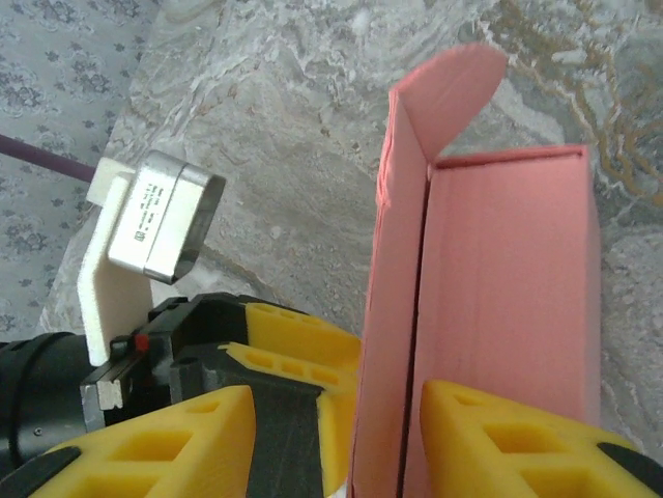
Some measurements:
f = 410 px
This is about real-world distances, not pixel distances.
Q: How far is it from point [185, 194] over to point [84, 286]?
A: 4.6 centimeters
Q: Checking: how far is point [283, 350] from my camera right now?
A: 19.2 centimeters
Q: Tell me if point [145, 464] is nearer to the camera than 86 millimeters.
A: yes
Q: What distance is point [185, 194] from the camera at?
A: 13.9 centimeters
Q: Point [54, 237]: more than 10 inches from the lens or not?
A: yes
